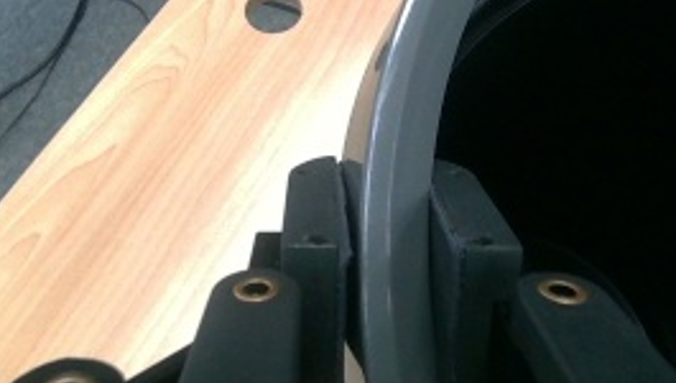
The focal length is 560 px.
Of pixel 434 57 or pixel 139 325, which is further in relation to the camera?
pixel 139 325

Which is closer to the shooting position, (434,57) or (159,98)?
(434,57)

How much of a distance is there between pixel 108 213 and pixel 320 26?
0.743 feet

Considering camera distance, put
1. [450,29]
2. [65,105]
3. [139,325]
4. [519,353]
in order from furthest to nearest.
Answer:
[65,105] > [139,325] > [450,29] > [519,353]

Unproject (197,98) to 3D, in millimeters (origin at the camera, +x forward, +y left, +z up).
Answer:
(437, 112, 74)

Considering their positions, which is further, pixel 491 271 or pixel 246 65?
pixel 246 65

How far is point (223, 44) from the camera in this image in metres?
0.456

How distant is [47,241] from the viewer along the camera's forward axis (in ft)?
1.289

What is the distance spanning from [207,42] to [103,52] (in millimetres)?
812

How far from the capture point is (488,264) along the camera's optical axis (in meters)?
0.074

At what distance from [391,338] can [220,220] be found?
33.5 cm

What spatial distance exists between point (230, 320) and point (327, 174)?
0.040 m

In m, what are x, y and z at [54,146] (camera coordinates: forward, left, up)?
(0.419, 0.218, 0.034)

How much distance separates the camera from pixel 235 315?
67mm

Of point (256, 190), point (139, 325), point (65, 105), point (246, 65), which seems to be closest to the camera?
point (139, 325)

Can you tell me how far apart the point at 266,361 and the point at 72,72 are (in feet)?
4.042

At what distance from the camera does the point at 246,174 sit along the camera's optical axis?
415 millimetres

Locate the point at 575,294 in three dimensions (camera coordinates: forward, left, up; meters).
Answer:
(0.072, -0.031, -0.013)

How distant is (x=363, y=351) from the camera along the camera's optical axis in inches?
3.14

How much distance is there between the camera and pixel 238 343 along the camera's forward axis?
0.063 metres

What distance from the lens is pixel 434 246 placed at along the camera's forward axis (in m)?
0.083

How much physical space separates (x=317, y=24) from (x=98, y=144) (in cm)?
20.2

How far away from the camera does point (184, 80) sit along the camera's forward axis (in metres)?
0.442
